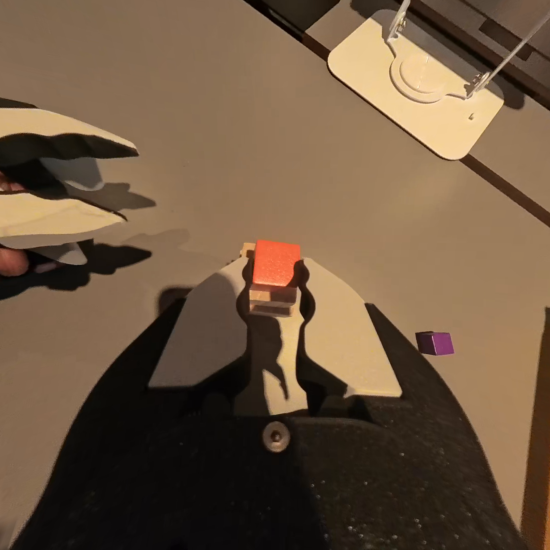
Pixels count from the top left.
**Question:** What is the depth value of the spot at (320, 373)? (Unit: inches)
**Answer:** 2.6in

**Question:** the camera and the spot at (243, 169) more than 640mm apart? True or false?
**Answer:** false

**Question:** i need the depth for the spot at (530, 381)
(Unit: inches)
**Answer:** 9.8in

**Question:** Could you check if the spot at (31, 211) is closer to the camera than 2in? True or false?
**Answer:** false

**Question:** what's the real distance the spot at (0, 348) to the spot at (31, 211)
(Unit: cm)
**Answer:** 17.7cm

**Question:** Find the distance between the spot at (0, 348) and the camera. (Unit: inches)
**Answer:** 8.0in

